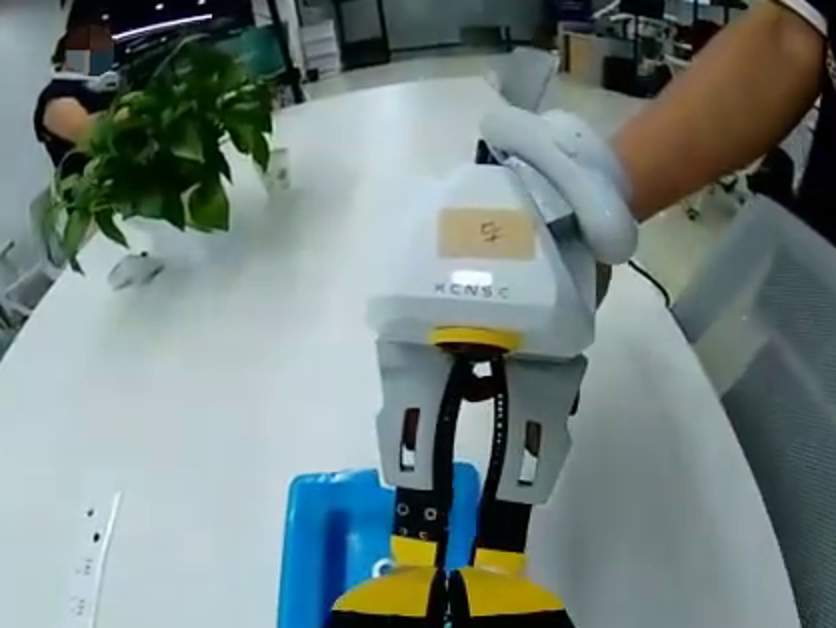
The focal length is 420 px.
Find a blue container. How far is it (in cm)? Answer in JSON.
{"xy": [341, 511], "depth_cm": 28.9}
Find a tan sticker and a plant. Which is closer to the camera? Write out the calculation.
Tan sticker: at (473, 235), depth ≈ 10.5 cm
Plant: at (159, 165), depth ≈ 39.2 cm
Compare the depths: 10.5 < 39.2
Closer: tan sticker
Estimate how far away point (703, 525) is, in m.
0.256
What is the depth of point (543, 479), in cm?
16.5
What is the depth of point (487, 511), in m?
0.168
